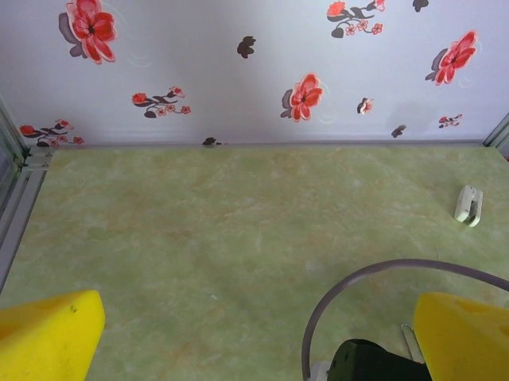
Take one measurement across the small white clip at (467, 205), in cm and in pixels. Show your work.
True size ≈ 4.5 cm
Opposite edges: (458, 203), (480, 208)
Apparent size = √((480 − 458)² + (208 − 203)²) = 23 px
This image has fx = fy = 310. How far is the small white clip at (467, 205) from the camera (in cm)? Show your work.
Distance from the camera = focal length × true size ÷ apparent size = 310 × 4.5 ÷ 23 = 60.7 cm
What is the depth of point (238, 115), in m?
0.694
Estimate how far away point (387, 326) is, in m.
0.492
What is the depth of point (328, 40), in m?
0.598
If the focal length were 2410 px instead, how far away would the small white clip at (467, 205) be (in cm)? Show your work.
Distance from the camera = focal length × true size ÷ apparent size = 2410 × 4.5 ÷ 23 = 471.5 cm
